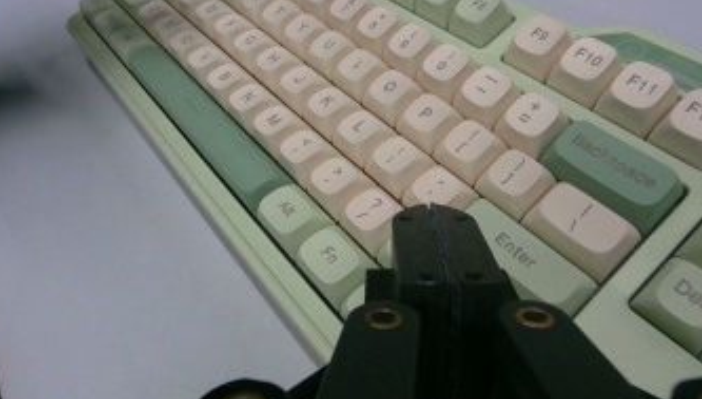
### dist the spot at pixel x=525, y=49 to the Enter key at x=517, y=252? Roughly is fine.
~7 centimetres

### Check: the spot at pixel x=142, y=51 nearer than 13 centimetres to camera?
no

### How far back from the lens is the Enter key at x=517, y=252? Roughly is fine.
~12 centimetres

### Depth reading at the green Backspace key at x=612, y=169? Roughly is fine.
~12 centimetres

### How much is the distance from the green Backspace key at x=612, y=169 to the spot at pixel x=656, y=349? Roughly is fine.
~5 centimetres

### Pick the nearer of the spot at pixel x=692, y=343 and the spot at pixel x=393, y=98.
the spot at pixel x=692, y=343

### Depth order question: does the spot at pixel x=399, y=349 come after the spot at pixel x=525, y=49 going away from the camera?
no

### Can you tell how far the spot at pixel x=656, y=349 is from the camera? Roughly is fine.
~10 centimetres

